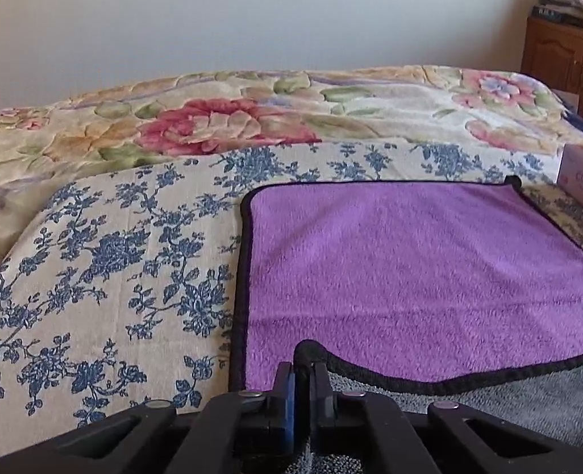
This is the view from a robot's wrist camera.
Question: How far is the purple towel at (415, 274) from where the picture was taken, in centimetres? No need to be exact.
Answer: 27 cm

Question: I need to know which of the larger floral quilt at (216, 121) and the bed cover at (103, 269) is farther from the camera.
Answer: the larger floral quilt

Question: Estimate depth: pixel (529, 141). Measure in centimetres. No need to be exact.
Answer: 59 cm

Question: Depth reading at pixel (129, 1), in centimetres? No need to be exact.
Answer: 126 cm

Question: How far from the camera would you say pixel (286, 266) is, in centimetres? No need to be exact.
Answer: 28 cm

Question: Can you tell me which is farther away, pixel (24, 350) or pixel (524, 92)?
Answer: pixel (524, 92)

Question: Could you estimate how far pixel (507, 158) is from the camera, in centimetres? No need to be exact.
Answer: 47 cm

